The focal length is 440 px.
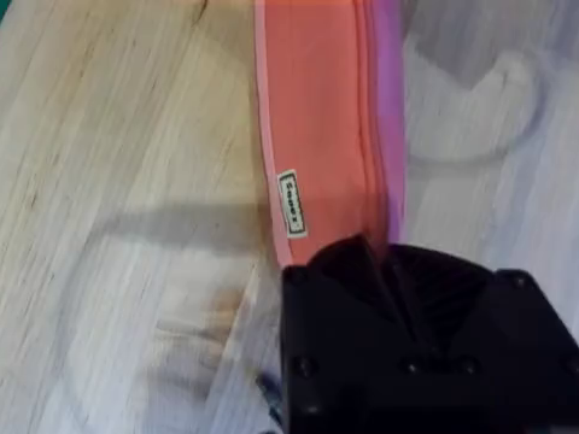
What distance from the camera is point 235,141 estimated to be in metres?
0.289

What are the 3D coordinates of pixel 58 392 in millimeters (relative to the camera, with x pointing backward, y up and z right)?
(-263, -107, -141)

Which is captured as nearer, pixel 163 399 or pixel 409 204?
pixel 163 399

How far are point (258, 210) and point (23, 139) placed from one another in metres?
0.157

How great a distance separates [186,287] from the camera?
276 mm

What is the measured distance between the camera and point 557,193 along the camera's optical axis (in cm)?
30.6

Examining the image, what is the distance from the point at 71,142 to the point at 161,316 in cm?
12.5

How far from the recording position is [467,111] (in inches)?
12.04

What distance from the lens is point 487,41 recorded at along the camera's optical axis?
0.313 meters

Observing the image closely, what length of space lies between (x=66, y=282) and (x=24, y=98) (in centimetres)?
12.3

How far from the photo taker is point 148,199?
0.280 metres

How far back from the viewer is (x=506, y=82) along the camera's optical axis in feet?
1.019

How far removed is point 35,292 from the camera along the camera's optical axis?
26.8cm

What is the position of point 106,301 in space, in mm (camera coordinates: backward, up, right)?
(-271, -53, -115)

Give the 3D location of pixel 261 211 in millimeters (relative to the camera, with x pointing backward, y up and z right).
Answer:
(-286, 4, -19)

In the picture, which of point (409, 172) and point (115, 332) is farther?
point (409, 172)

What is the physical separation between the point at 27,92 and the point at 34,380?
182mm

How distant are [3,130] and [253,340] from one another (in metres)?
0.209

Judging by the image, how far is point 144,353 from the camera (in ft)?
0.886

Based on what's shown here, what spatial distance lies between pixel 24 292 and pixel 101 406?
85 millimetres
